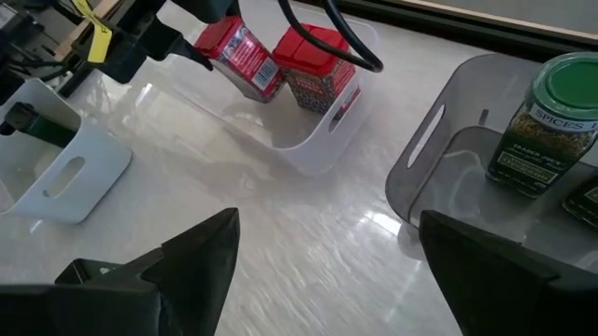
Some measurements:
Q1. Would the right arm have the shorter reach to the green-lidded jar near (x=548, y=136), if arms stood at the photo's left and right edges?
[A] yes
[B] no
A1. A

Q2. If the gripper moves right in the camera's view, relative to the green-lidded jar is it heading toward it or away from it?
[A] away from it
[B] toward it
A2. B

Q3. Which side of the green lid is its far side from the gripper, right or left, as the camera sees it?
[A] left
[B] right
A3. B

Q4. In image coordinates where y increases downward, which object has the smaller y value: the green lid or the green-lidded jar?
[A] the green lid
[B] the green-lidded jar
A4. A

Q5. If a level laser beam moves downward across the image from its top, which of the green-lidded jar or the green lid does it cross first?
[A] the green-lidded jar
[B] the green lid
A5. B

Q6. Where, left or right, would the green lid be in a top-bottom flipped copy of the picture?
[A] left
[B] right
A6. B

